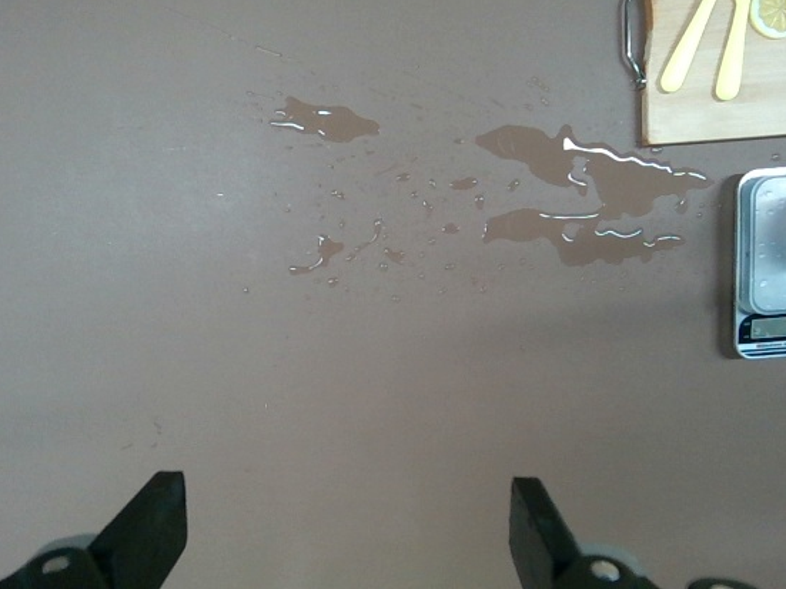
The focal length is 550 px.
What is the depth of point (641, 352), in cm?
62.2
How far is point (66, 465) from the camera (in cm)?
64.1
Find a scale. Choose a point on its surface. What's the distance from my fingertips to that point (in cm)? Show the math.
Where the fingertips would meet: at (349, 507), depth ~ 16.4 cm
Scale: at (783, 260), depth ~ 56.7 cm
Ahead = object depth - fingertip depth = 56.7 - 16.4 = 40.3 cm
Right of the fingertips ~ 42.4 cm
Down from the fingertips ~ -10.2 cm
Total distance = sqrt(ahead**2 + right**2 + down**2) = sqrt(40.3**2 + 42.4**2 + (-10.2)**2) = 59.4 cm
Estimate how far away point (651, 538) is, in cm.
65.6
